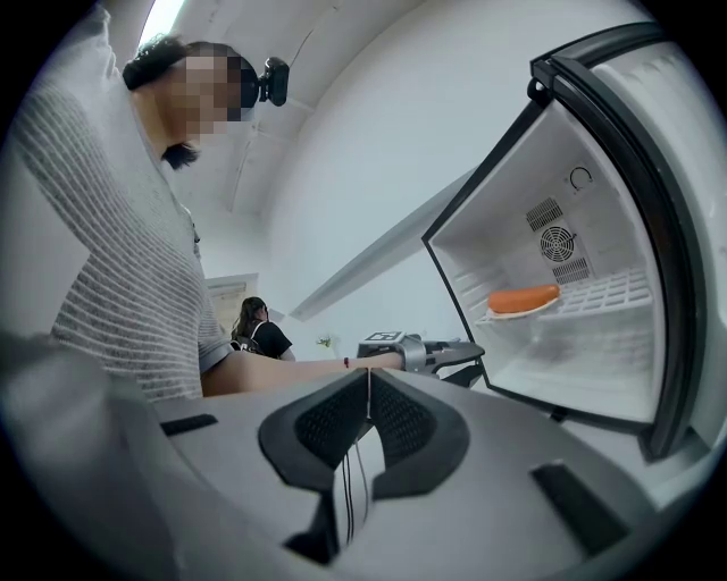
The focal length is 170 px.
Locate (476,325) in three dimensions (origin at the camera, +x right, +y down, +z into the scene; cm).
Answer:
(27.7, 9.7, 38.2)

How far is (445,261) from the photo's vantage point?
16.19 inches

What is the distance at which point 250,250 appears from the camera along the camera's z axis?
2185 millimetres

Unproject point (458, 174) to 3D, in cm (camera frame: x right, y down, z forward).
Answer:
(42.1, -51.4, 64.7)

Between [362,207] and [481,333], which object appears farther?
[362,207]

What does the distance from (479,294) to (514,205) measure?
0.243m

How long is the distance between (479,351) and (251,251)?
2.762m

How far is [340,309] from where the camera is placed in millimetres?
1534

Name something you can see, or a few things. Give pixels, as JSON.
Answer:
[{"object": "ceiling strip", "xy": [165, 16]}]

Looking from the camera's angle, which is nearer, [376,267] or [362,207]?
[362,207]

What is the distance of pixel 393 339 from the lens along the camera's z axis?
0.801 feet

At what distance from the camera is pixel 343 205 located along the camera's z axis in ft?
3.738

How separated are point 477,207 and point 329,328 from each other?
163.3cm

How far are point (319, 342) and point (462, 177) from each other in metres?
1.774

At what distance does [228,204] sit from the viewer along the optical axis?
2074mm

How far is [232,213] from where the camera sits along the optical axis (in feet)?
6.977

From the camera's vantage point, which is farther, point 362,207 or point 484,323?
point 362,207

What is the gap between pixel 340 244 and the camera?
3.996 feet
